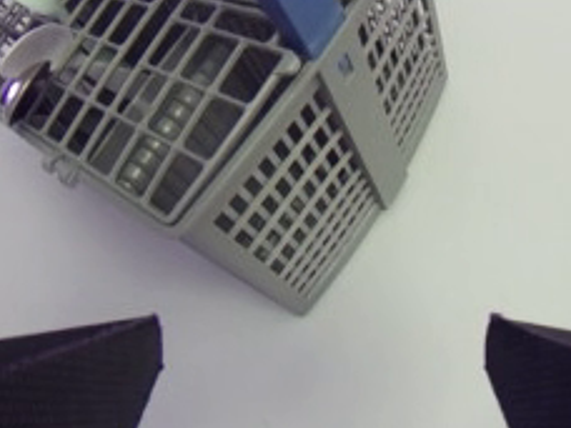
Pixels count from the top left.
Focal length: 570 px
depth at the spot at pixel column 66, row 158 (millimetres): 181
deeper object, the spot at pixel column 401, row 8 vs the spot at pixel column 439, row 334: spot at pixel column 439, row 334
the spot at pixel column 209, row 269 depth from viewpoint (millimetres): 287
